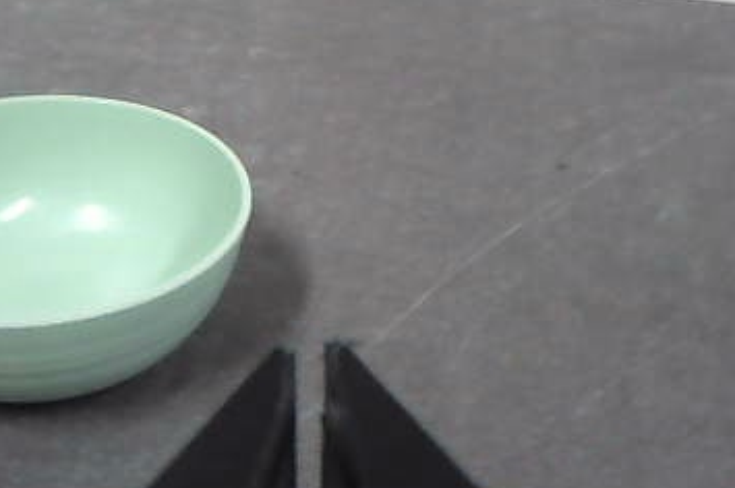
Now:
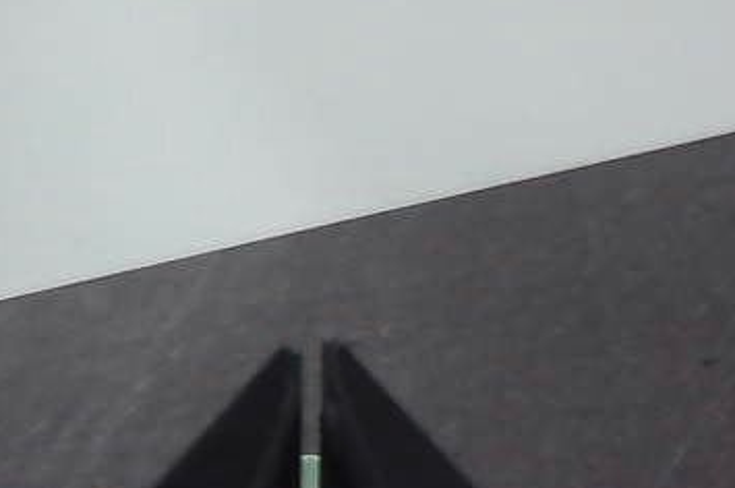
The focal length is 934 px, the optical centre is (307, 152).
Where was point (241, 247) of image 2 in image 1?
out of view
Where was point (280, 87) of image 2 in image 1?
out of view
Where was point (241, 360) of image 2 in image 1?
[93, 32]
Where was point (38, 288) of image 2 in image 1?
out of view
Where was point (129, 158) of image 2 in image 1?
out of view
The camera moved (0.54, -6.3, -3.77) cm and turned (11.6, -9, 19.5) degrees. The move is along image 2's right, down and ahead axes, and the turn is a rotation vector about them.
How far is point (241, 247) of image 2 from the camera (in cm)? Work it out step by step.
In image 1: out of view, so can't triangulate
Depth ≈ 79.4 cm
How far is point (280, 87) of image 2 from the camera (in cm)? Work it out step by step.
In image 1: out of view, so can't triangulate
Depth ≈ 74.5 cm
